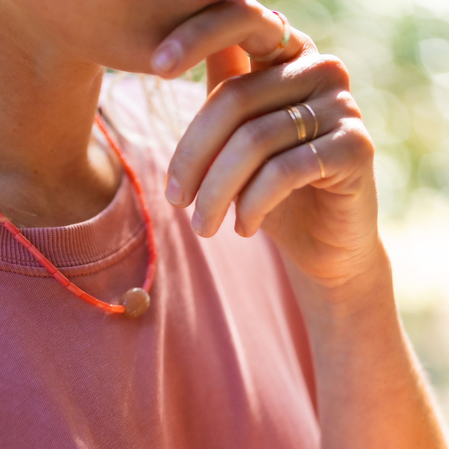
From end to end, how long is the thin gold band ring at [297, 122], in mm? Return JSON.

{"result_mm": 16}

In the real world, how wide is the gold ring at [279, 45], in mm? Return JSON.

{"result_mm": 21}

What's the actual width across the round stone bead, in mm? Return JSON.

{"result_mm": 14}

Which is at less depth: the thin gold band ring at [297, 122] or the round stone bead? Return JSON.

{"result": "thin gold band ring"}

